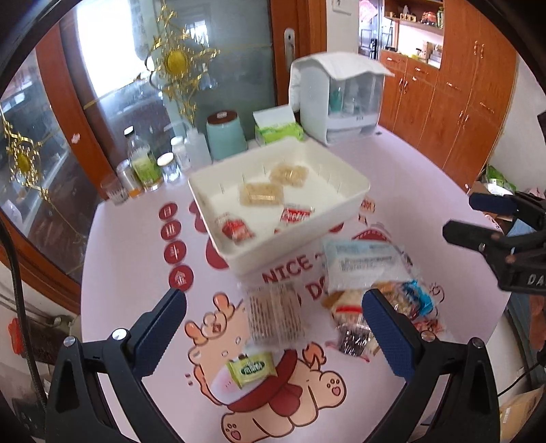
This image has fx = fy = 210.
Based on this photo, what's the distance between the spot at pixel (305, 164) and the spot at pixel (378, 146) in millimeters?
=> 303
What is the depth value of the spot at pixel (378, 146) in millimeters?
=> 609
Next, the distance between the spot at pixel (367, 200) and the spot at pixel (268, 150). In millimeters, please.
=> 265
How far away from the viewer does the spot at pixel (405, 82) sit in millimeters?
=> 1297
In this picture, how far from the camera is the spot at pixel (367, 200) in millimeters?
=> 459
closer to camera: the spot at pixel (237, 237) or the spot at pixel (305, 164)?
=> spot at pixel (237, 237)
